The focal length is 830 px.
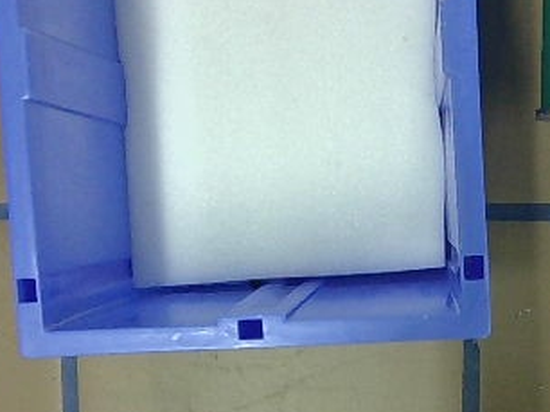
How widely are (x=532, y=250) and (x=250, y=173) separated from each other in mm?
166

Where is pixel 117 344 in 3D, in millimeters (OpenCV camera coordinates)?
(-67, 60, 367)

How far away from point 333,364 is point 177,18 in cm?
21.2

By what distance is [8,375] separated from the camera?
526mm

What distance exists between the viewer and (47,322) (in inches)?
14.73

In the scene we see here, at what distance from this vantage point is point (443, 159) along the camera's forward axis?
0.443 meters

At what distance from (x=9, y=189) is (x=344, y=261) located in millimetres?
172

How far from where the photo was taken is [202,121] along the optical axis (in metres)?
0.461

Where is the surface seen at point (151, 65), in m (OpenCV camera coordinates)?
(-0.065, -0.075, 0.465)

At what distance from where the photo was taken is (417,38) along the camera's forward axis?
444 mm

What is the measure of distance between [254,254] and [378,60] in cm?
12.4

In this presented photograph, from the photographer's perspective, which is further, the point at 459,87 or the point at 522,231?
the point at 522,231

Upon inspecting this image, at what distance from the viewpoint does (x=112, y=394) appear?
0.514 metres

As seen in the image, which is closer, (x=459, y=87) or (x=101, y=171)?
(x=459, y=87)

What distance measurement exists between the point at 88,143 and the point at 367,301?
15.8 cm

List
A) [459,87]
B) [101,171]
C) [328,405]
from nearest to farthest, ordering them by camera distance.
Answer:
1. [459,87]
2. [101,171]
3. [328,405]

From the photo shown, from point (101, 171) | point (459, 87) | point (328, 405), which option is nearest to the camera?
point (459, 87)

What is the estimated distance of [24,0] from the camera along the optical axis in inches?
14.89

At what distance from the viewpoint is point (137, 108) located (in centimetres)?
46.6

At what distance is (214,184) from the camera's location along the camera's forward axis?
460 mm

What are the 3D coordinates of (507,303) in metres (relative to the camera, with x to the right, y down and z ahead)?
(0.134, 0.056, 0.467)

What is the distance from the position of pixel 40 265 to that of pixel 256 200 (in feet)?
0.414
